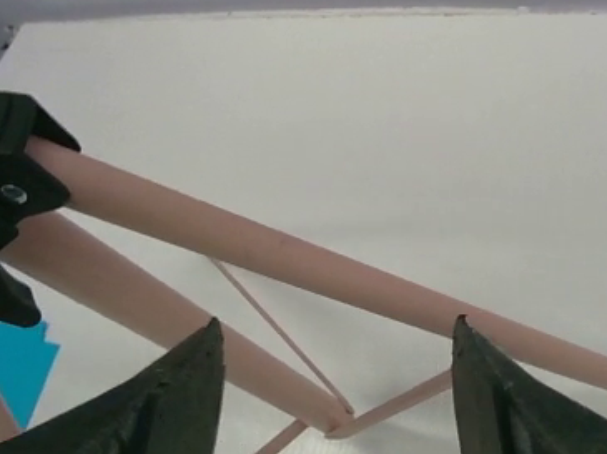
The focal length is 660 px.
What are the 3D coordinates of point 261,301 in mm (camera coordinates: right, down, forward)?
(-28, 51, 444)

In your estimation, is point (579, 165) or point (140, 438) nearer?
point (140, 438)

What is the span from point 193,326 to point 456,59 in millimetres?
322

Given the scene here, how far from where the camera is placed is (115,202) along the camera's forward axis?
16.0 cm

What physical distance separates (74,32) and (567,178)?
0.55 m

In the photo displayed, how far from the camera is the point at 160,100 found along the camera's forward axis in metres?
0.60

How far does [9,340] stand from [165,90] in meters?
0.25

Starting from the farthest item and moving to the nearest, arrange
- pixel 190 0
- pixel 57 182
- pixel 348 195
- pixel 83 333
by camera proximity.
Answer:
pixel 190 0 > pixel 83 333 > pixel 348 195 > pixel 57 182

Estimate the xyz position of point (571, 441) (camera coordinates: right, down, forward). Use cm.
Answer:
(3.4, 2.7, 7.9)

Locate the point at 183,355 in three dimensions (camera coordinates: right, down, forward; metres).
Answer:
(-0.023, 0.025, 0.127)

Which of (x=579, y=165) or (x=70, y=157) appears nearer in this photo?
(x=70, y=157)

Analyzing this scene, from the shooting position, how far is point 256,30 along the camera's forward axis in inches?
23.12

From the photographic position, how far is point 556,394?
0.323ft

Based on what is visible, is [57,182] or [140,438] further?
[57,182]

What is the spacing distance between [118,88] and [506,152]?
382 mm

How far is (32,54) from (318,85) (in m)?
0.38

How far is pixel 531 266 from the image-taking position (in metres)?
0.37

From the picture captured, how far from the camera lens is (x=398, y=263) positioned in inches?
16.19

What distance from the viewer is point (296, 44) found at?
555 mm

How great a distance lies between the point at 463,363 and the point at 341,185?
0.34m

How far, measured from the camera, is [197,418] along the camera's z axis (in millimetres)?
124

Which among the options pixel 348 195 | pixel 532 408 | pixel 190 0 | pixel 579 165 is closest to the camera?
pixel 532 408

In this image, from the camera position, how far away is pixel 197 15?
2.094ft
